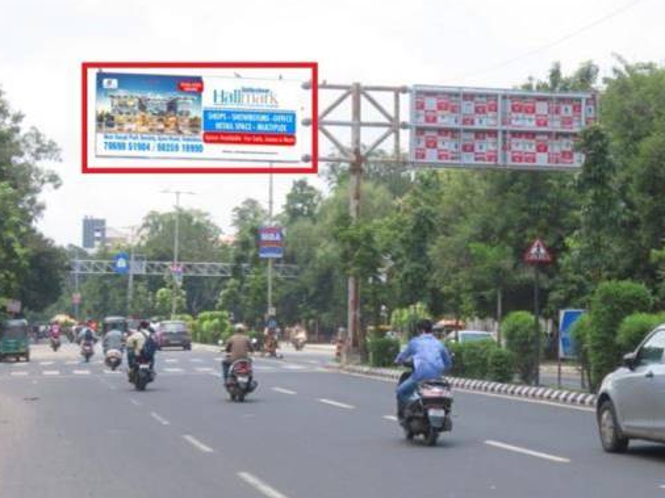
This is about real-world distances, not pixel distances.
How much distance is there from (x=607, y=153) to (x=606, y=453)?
45.7ft

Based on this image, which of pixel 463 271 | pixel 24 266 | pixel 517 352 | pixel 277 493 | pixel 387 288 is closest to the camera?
pixel 277 493

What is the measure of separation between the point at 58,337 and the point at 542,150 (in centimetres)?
4546

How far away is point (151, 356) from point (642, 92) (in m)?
24.6

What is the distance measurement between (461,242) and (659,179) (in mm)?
20307

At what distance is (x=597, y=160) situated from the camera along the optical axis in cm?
2721

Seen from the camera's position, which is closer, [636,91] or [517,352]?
[517,352]

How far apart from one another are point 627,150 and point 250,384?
24118 millimetres

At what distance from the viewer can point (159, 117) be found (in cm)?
3428

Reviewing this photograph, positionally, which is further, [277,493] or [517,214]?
[517,214]

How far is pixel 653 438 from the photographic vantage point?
13669 mm

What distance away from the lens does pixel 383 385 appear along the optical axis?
33.4m

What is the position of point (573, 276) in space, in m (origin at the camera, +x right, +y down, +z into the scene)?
(6.49, 0.74, 32.41)

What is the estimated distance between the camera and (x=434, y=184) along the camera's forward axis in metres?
62.4

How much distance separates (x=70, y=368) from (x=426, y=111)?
20.1 meters

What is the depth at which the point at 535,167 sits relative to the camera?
118 feet

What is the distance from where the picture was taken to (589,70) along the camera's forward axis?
2011 inches

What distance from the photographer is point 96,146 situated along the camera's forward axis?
34.0 meters

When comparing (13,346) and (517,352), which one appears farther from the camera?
(13,346)

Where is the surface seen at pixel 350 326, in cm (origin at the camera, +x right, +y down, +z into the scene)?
(66, 288, 4485)

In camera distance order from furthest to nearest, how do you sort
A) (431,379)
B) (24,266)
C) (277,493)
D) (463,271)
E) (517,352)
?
(24,266), (463,271), (517,352), (431,379), (277,493)

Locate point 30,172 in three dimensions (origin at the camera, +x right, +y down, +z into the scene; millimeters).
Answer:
(-19829, -5006, 80179)

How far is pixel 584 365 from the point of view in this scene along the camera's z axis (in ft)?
86.6
